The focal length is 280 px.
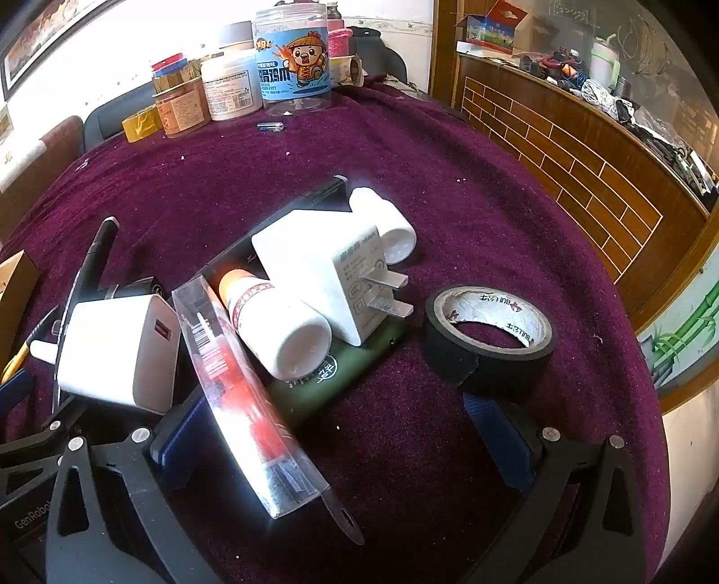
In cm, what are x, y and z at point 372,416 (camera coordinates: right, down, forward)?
(1.1, 5.0, 10.5)

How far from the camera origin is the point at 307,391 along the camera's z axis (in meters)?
0.100

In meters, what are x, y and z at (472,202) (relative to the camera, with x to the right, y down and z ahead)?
(0.098, -0.071, 0.187)

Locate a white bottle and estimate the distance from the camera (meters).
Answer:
(274, 324), 0.090 meters

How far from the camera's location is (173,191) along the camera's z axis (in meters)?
0.214

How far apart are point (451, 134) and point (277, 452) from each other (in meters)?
0.273

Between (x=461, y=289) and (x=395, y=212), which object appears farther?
(x=395, y=212)

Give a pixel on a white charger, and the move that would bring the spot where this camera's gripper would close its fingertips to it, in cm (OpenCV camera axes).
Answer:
(328, 274), offset (-0.6, -4.3, -4.2)

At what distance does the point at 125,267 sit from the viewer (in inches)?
6.26

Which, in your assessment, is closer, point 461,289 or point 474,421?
point 474,421

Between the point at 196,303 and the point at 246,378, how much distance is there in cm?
3.5

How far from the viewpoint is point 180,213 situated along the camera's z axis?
0.190 metres

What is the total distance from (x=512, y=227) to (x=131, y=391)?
232mm

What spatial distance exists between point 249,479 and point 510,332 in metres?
0.127

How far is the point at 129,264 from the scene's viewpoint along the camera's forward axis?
16.1cm

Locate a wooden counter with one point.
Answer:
(585, 158)

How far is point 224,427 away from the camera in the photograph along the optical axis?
67 mm

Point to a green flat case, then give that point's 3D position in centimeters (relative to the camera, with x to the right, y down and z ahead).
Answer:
(331,377), at (-0.5, 3.2, 10.4)

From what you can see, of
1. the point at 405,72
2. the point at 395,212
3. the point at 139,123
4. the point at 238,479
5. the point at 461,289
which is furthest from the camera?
the point at 405,72

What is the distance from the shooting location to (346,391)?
0.367 feet

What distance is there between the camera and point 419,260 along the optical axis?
0.502ft
